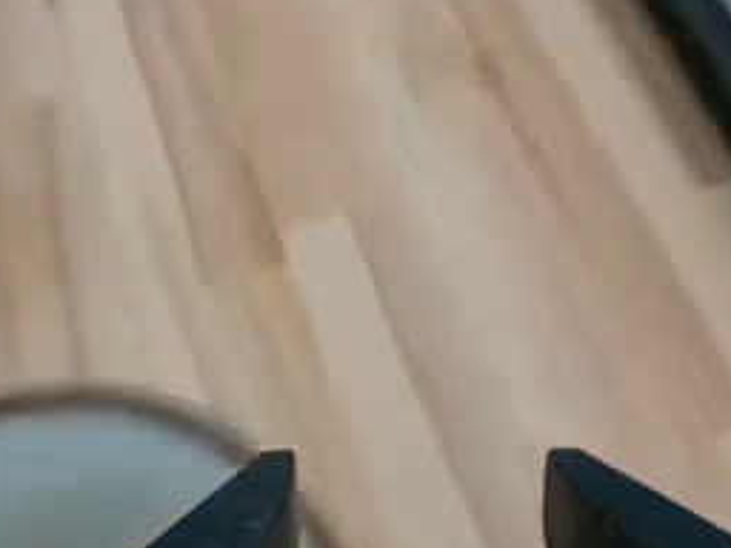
[INFO] pixel column 335, row 489 → pixel column 441, row 87 length (inches): 5.8
[INFO] sensor-to-pixel column 435, row 261 distance (inches): 11.5
[INFO] pixel column 369, row 21 / pixel column 435, row 261 distance (inches): 3.9
[INFO] pixel column 581, row 363 z-depth (inches): 10.9
[INFO] lens-to-pixel column 441, row 87 distance (inches): 12.8
[INFO] pixel column 535, row 112 distance to camera (inches): 12.7
